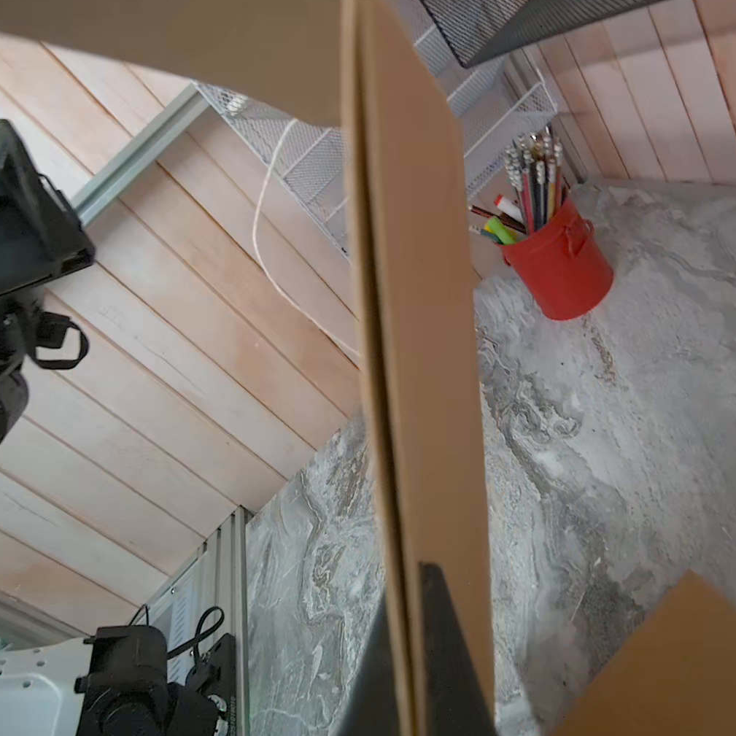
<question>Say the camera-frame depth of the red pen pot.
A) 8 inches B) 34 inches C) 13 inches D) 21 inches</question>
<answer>D)</answer>
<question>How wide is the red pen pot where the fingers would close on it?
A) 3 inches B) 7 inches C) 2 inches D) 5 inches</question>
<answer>A)</answer>
